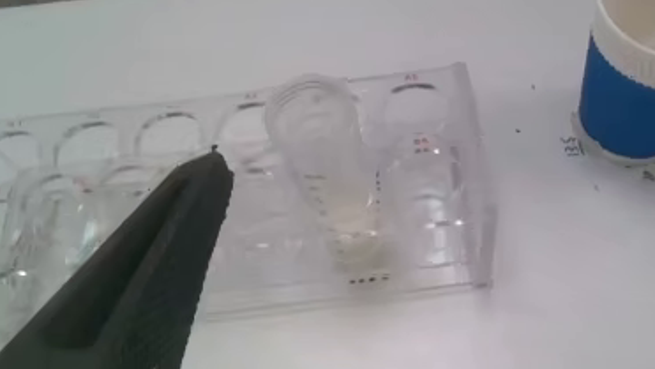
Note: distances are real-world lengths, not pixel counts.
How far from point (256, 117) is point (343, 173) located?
6.7 cm

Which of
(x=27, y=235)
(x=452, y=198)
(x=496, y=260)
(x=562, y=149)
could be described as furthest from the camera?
(x=562, y=149)

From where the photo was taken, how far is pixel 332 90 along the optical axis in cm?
19.7

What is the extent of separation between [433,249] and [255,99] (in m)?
0.112

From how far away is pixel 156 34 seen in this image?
1.307ft

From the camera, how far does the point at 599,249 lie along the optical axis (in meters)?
0.271

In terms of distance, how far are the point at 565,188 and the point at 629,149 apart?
0.038 metres

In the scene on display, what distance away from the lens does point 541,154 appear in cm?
30.6

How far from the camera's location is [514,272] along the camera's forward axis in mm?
272

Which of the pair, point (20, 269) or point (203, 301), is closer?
point (20, 269)

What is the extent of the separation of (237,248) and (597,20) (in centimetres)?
19.9

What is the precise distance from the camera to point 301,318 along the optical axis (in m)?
0.278

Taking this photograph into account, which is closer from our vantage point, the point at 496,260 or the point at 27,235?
the point at 27,235

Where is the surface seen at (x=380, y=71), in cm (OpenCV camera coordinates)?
(3.4, -6.9, 35.2)

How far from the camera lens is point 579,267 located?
268mm

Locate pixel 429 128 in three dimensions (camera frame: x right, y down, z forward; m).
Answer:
(0.045, -0.024, 0.247)

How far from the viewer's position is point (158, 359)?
0.092 metres

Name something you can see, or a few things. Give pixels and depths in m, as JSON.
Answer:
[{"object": "white-pigment tube", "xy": [323, 172], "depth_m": 0.211}]
